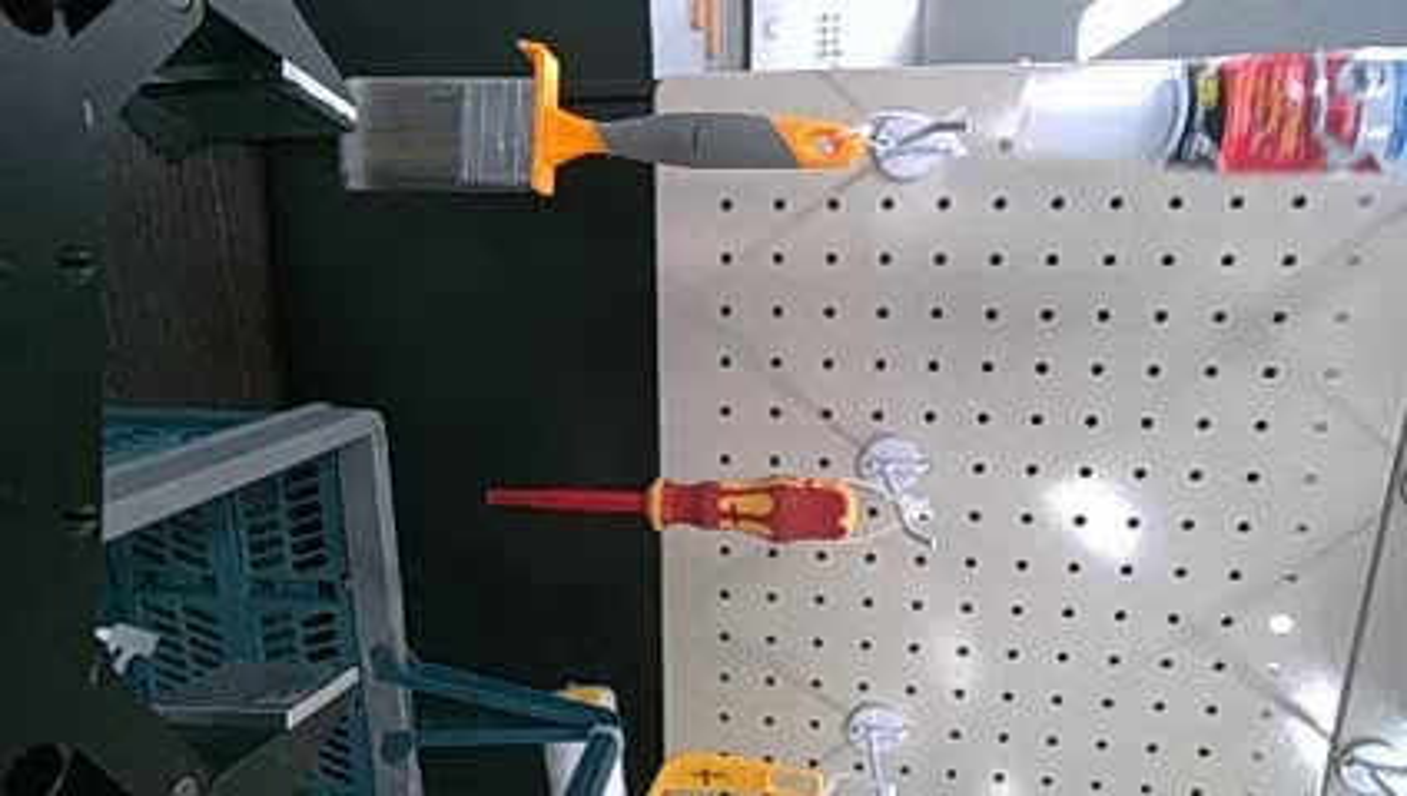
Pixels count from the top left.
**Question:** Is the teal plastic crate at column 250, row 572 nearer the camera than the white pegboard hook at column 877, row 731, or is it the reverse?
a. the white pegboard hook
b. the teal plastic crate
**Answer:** b. the teal plastic crate

